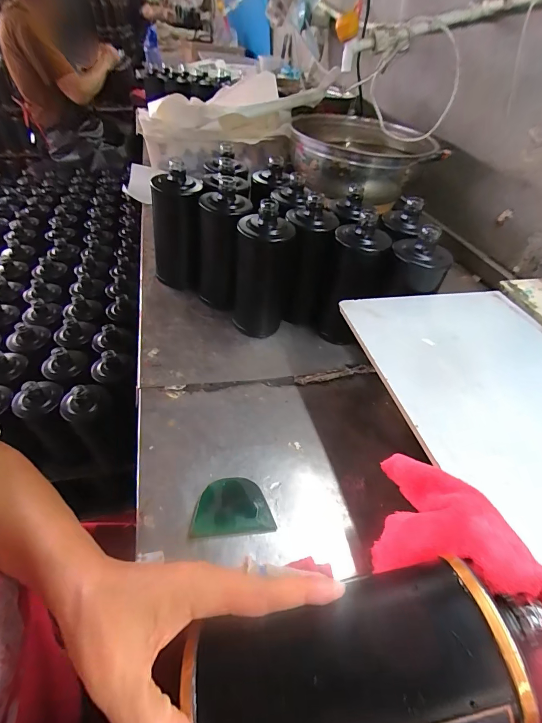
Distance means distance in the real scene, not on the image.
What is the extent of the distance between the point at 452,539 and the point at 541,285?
434 mm

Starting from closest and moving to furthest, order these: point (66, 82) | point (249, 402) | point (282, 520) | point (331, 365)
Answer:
point (282, 520) → point (249, 402) → point (331, 365) → point (66, 82)

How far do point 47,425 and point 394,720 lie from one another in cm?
64.5

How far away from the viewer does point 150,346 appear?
1.714 ft

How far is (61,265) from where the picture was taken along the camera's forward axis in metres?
0.920

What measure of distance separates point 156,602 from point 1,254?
1096 mm

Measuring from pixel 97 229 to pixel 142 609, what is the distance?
1.097 metres

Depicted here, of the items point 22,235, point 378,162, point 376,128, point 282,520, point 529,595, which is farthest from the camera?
point 22,235

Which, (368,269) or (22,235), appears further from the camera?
(22,235)

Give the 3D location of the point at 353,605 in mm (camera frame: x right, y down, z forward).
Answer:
(47, 139, 205)

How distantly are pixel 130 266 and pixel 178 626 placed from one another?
866 millimetres

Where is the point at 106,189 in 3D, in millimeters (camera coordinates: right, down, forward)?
(-608, -633, 1323)

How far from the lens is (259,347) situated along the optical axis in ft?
1.822

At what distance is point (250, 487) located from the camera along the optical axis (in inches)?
14.77

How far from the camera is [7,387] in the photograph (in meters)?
0.636

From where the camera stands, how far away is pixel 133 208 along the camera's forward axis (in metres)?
1.140

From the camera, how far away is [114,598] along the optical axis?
191 millimetres

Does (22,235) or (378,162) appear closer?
(378,162)

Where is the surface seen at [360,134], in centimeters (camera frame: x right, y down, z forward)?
(23.1, -58.6, 92.6)

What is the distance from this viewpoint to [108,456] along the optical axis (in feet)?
2.211

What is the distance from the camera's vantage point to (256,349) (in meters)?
0.551

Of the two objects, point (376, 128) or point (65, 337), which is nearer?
point (65, 337)

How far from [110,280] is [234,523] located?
74.9cm
